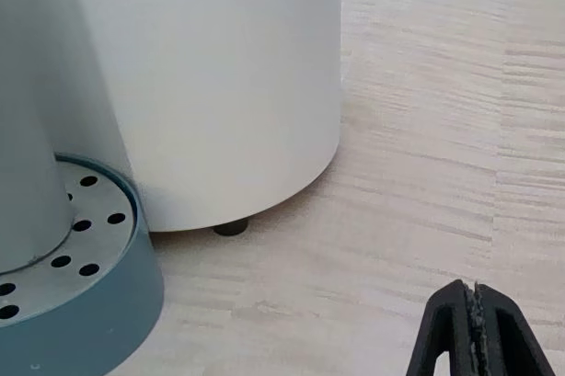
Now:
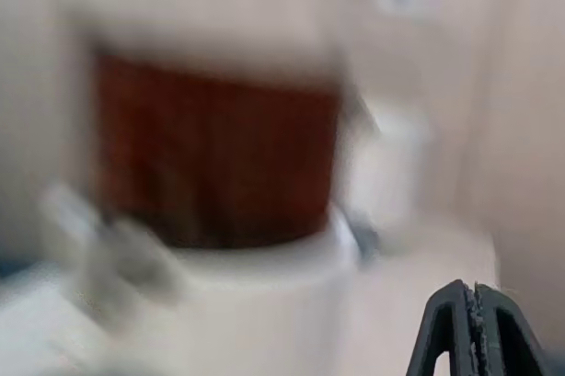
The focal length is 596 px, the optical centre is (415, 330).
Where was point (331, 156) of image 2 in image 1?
out of view
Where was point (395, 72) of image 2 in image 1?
out of view
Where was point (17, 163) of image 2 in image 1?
out of view
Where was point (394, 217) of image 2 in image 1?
out of view
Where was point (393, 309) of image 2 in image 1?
out of view
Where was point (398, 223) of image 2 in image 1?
out of view
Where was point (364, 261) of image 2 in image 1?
out of view
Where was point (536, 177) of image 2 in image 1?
out of view
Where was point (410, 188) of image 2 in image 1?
out of view
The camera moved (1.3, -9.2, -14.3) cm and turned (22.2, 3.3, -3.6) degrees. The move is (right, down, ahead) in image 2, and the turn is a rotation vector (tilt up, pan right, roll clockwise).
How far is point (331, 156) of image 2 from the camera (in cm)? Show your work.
Match in image 1: out of view, so can't triangulate
Estimated depth ≈ 38.4 cm
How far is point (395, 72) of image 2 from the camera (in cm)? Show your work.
Match in image 1: out of view, so can't triangulate
Estimated depth ≈ 113.0 cm
